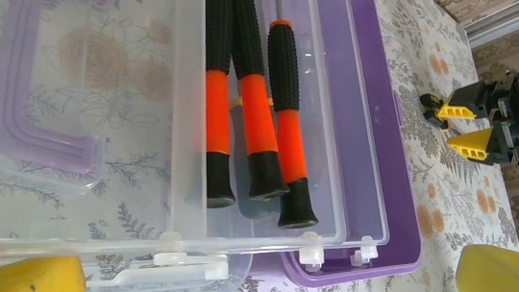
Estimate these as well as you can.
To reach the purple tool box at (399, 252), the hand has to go right.
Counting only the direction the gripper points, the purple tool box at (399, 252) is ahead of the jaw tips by 15.1 cm.
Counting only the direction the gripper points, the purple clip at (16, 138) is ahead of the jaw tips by 10.2 cm.
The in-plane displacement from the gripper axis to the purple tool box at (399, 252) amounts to 10.4 cm to the right and 14.0 cm down.
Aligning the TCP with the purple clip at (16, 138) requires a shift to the left.
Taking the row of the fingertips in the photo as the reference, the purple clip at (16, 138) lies above it.
